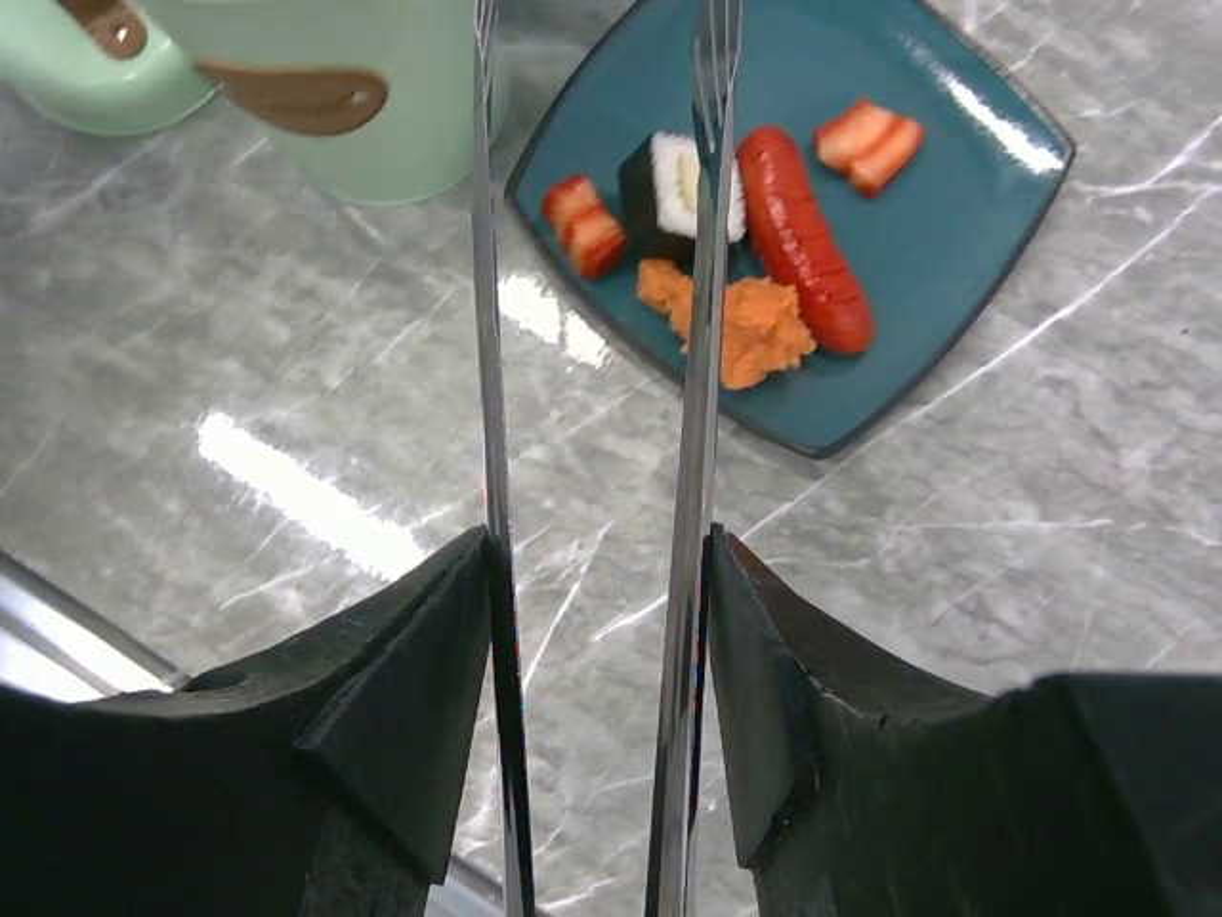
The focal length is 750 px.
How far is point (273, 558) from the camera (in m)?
0.31
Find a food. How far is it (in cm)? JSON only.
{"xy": [791, 237], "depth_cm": 28.2}
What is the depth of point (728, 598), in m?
0.12
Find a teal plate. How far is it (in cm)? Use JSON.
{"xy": [936, 243], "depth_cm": 30.5}
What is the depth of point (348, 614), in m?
0.10
